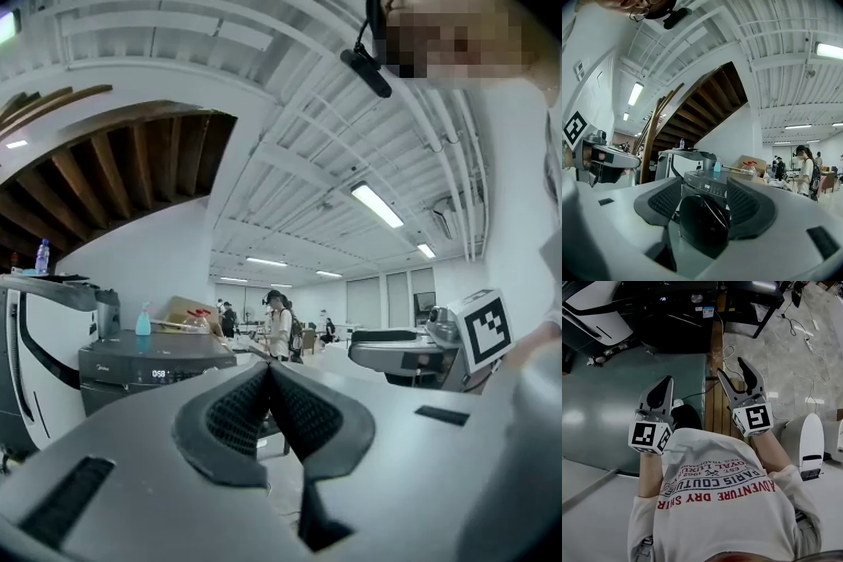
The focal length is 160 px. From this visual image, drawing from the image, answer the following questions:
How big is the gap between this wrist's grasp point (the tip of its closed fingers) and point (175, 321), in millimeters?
1779

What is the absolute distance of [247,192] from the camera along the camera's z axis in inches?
85.88

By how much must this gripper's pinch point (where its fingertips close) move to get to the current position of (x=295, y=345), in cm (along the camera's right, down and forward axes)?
(18.5, 72.2, 181.5)

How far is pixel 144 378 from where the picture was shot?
1.304 ft

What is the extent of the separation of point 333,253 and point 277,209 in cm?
215.6

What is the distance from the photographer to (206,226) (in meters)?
2.150

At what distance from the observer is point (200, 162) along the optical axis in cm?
148.9

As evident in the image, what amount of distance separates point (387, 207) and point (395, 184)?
17.27 inches

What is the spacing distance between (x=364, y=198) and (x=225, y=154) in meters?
1.548

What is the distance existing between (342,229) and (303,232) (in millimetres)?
791

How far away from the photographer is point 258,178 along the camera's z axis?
191.8cm

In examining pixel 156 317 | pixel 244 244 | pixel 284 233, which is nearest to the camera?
pixel 156 317

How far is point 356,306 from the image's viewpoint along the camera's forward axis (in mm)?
4678

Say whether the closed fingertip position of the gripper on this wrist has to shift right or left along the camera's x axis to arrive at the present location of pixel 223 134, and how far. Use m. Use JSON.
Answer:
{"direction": "left", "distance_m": 0.510}

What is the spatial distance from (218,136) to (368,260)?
466.7 cm

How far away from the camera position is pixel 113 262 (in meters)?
1.299

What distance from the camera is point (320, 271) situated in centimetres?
484.2

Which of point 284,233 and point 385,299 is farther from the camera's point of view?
point 385,299

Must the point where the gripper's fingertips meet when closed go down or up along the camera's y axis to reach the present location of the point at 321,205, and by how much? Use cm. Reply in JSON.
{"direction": "up", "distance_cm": 96.3}

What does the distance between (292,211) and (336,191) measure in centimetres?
99.7

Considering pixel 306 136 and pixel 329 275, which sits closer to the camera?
pixel 306 136

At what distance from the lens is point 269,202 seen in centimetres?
239.6

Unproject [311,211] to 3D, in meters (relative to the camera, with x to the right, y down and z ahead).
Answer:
(0.511, -1.158, 2.628)

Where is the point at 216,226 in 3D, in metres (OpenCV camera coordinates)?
(-1.150, -0.988, 2.775)

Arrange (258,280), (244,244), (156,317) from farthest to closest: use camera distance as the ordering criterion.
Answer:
(258,280) → (244,244) → (156,317)

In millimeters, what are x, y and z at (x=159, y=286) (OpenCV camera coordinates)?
(-1397, 71, 1635)

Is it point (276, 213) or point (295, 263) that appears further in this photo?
point (295, 263)
